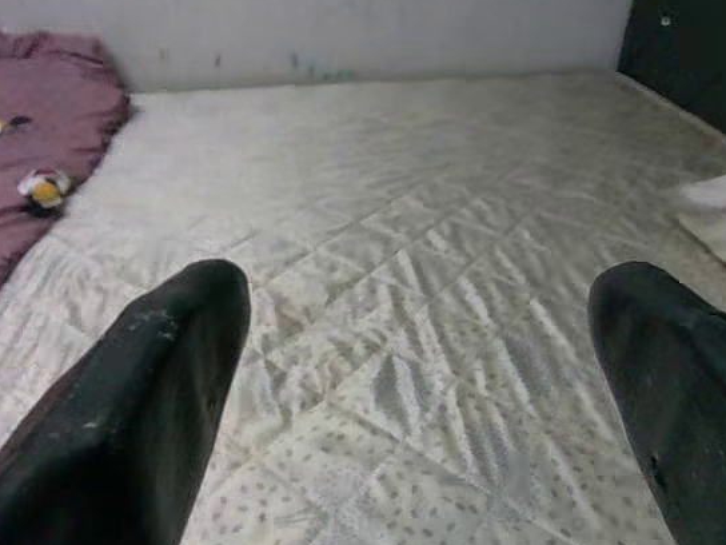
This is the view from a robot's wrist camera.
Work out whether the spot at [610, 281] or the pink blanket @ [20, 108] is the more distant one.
pink blanket @ [20, 108]

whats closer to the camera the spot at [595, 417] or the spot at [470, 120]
spot at [595, 417]

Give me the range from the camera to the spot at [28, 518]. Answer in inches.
2.1

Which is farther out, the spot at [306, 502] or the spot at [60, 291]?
spot at [60, 291]

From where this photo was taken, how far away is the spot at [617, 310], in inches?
3.6

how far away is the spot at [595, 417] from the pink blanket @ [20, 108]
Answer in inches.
44.5

